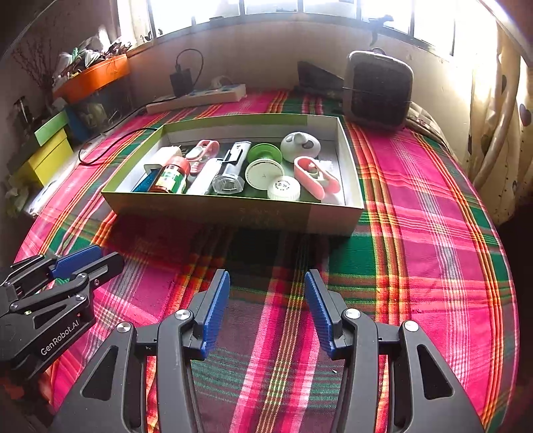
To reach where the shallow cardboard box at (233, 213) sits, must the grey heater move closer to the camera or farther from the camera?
Closer.

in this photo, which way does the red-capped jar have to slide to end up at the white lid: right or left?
Right.

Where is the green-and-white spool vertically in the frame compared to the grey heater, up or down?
Down.

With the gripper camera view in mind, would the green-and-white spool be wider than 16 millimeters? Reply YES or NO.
YES.

